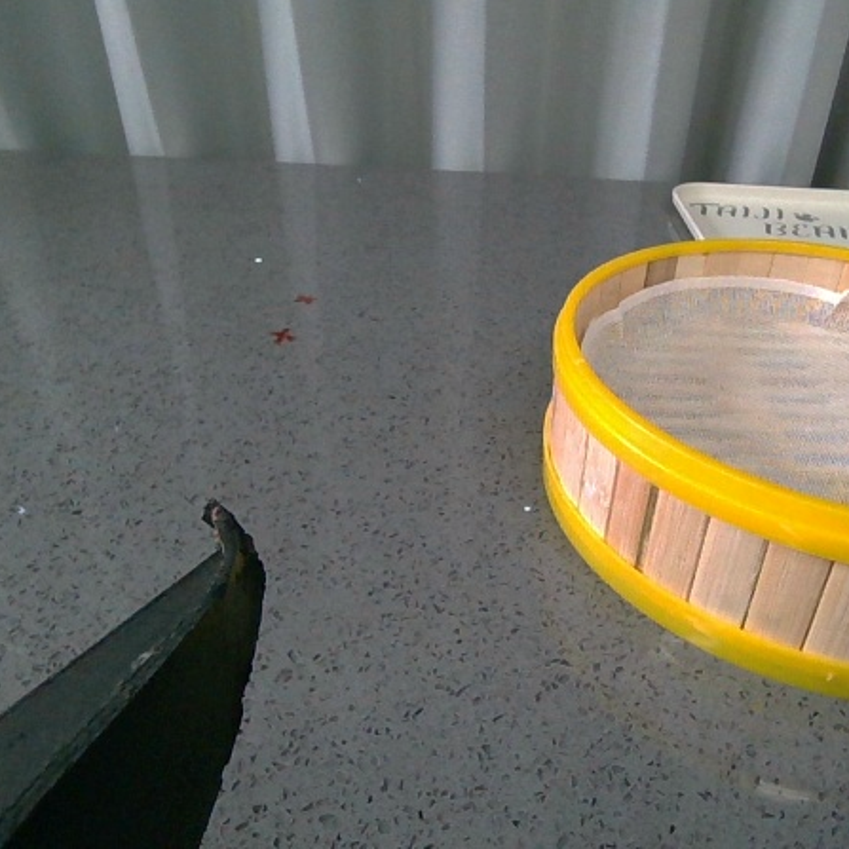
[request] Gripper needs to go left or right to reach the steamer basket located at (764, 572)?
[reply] Easy: right.
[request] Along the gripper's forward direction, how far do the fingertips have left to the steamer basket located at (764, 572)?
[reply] Still 8.6 cm.
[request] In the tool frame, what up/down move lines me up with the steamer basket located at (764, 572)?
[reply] It's 8.1 cm down in the gripper's frame.
